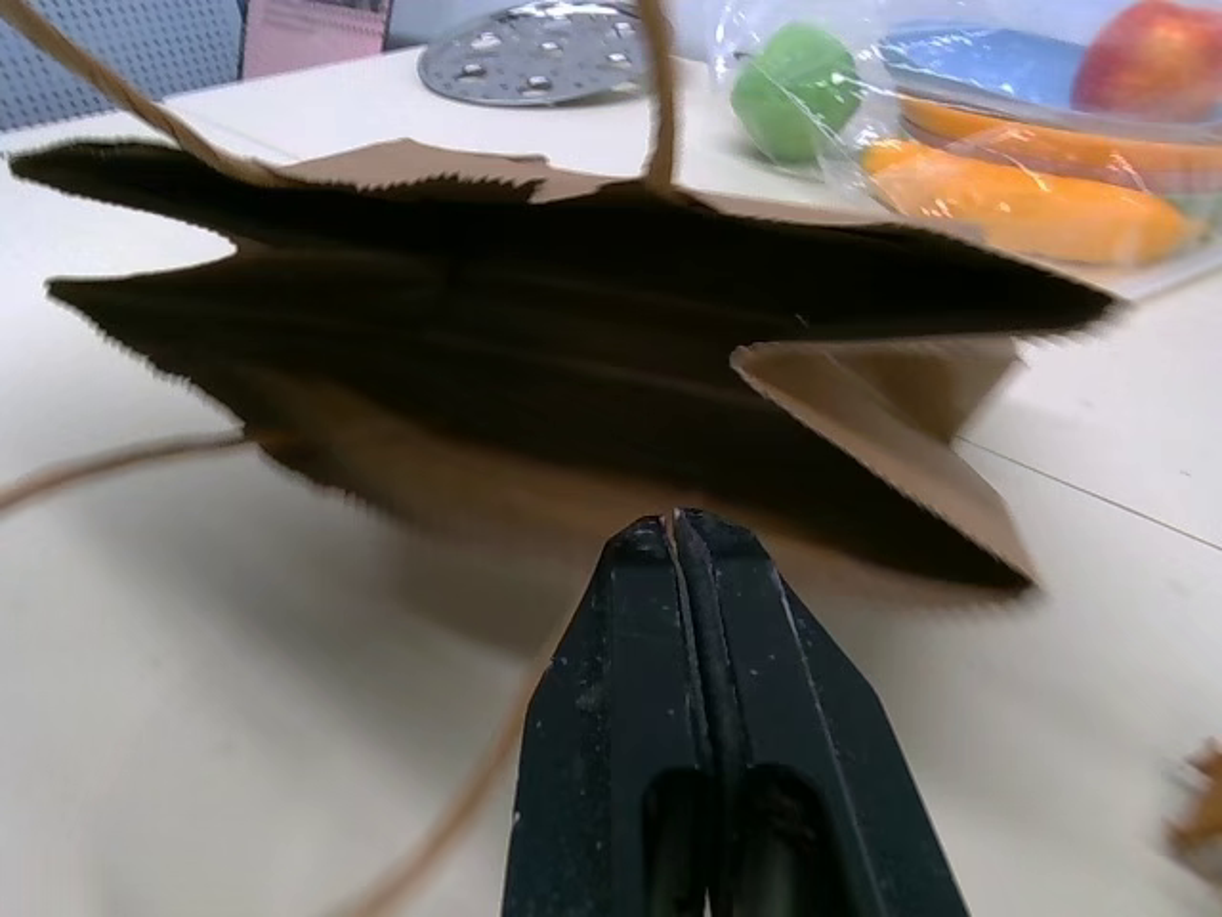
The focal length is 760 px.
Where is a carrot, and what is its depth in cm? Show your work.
Position in the image: (1037, 214)
Edges: (871, 176), (1182, 244)
Apparent span = √((1182 − 871)² + (244 − 176)²) = 318 px
True span ≈ 15.0 cm
Distance = focal length × true span ÷ apparent span = 760 × 15.0 ÷ 318 = 35.8 cm
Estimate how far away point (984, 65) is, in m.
0.383
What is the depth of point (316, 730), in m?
0.168
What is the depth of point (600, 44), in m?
0.597
